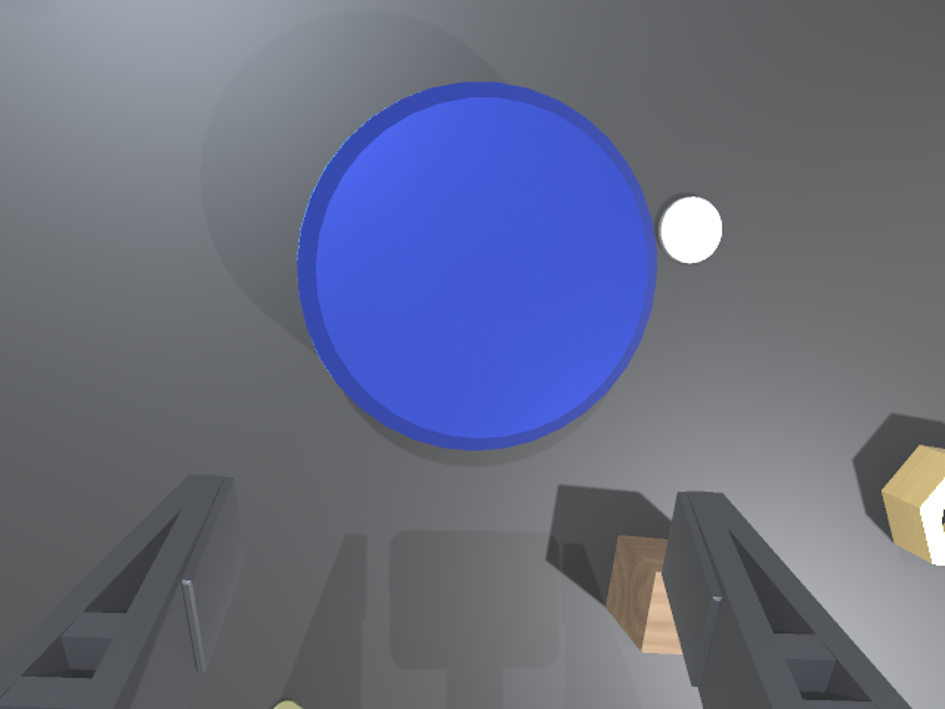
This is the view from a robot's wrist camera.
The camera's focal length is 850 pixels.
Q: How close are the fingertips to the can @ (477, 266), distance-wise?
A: 10.0 centimetres
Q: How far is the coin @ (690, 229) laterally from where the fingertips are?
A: 6.2 centimetres to the right
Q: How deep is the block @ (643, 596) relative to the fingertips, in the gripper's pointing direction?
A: 8.9 centimetres
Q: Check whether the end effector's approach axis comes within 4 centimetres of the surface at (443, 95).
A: Yes
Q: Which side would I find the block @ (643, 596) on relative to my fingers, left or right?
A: Right
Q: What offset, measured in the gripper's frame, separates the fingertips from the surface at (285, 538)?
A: 4.9 centimetres to the left, 8.7 centimetres down, 9.7 centimetres forward
